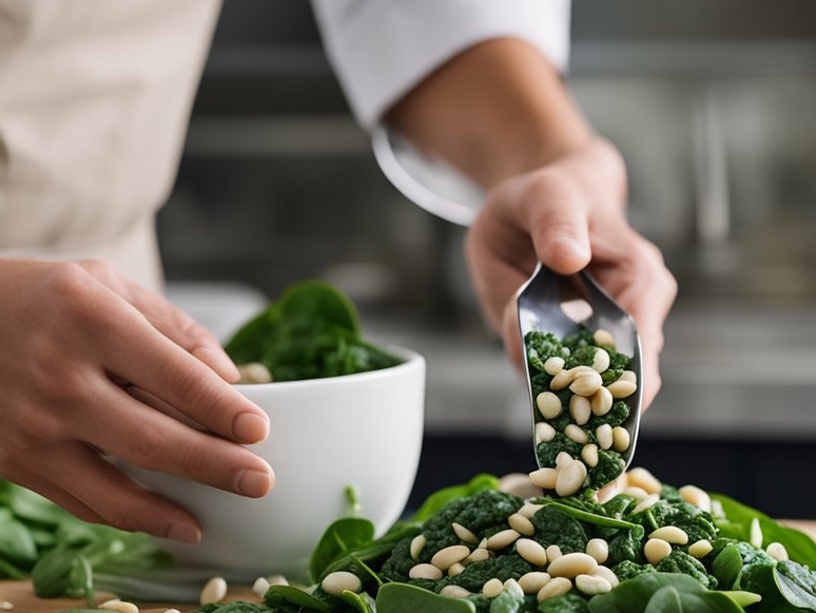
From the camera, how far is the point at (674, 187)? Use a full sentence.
Relative to the camera, the point at (674, 187) sits at a depth of 2.43 m.
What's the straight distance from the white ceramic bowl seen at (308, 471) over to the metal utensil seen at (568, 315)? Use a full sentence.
distance from the white ceramic bowl seen at (308, 471) to the metal utensil seen at (568, 315) is roughly 0.16 m
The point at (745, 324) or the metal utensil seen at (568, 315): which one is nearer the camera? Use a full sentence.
Comparing how far the point at (745, 324) and the metal utensil seen at (568, 315) are from the camera, the nearer is the metal utensil seen at (568, 315).
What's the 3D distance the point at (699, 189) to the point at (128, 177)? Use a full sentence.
The distance of the point at (699, 189) from the point at (128, 177) is about 1.10 m.
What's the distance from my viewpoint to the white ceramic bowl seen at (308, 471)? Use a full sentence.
From where the picture was taken, the white ceramic bowl seen at (308, 471) is about 1.12 m away.
